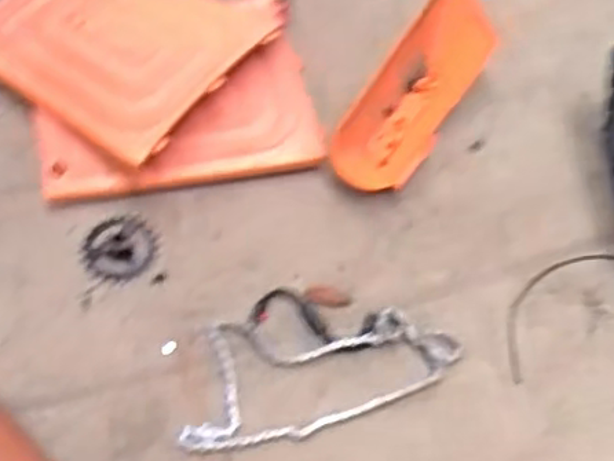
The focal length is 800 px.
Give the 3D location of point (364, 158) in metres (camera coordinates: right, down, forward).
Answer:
(0.071, -0.089, 0.993)

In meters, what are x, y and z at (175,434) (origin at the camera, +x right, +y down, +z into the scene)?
(-0.135, 0.210, 0.829)

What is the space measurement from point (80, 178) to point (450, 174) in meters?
0.46

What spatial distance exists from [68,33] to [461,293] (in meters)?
0.58

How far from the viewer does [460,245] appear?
3.175 ft

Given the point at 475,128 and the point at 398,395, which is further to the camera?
the point at 475,128

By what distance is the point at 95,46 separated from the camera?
39.28 inches

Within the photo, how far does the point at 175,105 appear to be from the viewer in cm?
94.4

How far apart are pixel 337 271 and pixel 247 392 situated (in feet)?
0.57

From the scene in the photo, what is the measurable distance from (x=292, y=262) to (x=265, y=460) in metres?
0.23

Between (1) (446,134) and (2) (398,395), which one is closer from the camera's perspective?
(2) (398,395)

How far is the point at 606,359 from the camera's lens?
3.013 feet

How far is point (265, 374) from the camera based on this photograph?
0.87m

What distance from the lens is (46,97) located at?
38.86 inches

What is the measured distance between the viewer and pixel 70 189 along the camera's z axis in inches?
37.18

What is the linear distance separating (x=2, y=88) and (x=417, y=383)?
63.1cm

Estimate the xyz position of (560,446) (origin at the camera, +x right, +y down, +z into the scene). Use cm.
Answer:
(27.2, 23.1, 86.5)

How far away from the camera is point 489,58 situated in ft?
3.49

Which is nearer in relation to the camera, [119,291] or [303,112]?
[119,291]

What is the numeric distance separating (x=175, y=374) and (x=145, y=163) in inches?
9.98

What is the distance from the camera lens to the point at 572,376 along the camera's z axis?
90.6cm
